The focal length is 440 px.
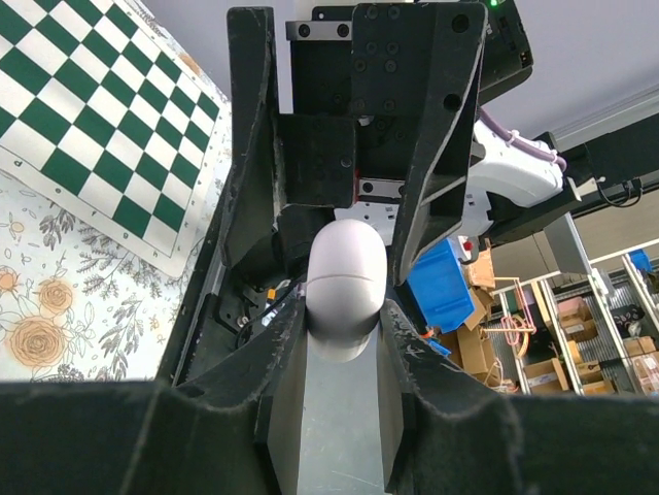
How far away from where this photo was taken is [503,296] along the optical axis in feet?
13.103

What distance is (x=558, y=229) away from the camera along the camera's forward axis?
39.71 inches

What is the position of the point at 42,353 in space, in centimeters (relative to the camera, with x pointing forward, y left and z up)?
(35.6, 22.7, -8.4)

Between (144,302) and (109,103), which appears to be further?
(109,103)

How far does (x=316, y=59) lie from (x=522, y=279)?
452.1 centimetres

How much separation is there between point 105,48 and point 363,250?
544 mm

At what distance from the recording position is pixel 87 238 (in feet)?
1.395

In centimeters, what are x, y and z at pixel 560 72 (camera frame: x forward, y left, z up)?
(69.6, -37.3, 28.1)

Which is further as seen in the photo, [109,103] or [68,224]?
[109,103]

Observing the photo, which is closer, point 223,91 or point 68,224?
point 68,224

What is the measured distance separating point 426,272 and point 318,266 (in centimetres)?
84.9

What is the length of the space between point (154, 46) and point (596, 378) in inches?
154.87

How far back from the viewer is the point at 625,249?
4100 millimetres

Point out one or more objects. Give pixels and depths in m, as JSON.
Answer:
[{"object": "charging case", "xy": [346, 278], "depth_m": 0.125}]

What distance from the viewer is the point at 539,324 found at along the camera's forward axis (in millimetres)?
3906

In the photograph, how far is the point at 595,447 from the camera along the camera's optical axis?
0.030 metres

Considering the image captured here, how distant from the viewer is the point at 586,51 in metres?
0.667

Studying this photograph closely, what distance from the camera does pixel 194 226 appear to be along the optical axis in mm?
553
